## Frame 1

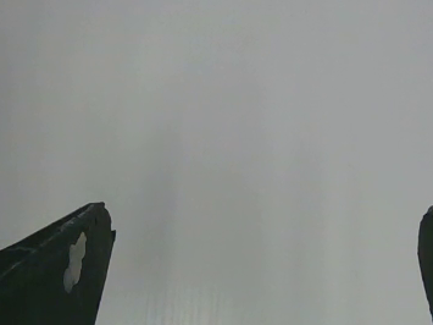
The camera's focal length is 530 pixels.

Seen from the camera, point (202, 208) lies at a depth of 34 cm.
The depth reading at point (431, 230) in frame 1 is 13 cm.
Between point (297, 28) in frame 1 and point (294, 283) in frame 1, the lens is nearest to point (294, 283) in frame 1.
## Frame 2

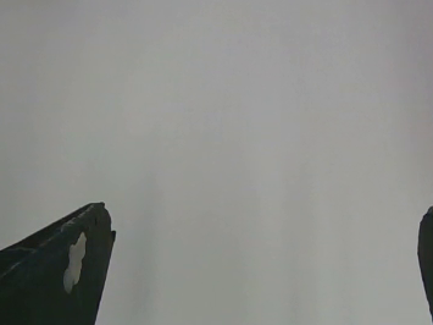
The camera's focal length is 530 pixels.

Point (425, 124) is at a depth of 52 cm.
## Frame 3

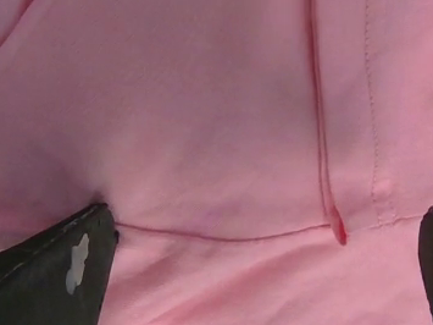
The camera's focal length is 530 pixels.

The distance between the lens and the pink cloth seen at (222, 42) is 14 cm.
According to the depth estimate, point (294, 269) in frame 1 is 36 cm from the camera.
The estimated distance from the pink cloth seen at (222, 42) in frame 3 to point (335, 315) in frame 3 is 13 cm.
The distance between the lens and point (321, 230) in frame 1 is 38 cm.
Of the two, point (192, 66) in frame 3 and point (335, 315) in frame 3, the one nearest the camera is point (192, 66) in frame 3.
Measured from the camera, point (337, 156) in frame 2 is 45 cm away.
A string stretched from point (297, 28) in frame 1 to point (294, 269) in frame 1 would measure 19 cm.
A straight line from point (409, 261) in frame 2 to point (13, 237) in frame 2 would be 32 cm long.
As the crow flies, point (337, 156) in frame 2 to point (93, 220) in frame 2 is 34 cm.
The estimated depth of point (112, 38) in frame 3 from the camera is 13 cm.
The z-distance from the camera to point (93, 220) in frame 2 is 14 cm.
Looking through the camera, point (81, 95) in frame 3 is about 13 cm away.
